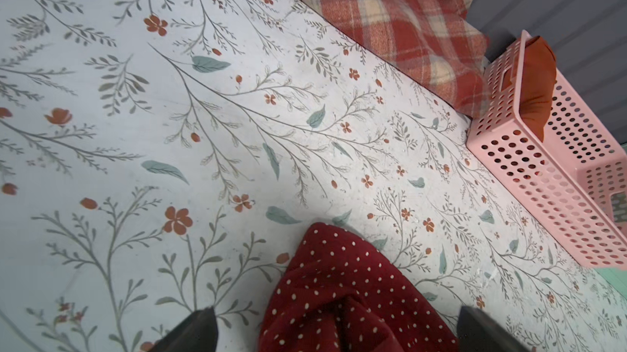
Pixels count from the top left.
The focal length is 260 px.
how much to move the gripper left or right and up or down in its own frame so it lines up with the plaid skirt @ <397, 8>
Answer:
The in-plane displacement from the gripper axis to the plaid skirt @ <397, 8> amounts to 3.5 inches right and 4.9 inches up.
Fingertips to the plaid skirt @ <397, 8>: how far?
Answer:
Distance from the claw tips to the plaid skirt @ <397, 8> is estimated at 15.6 inches.
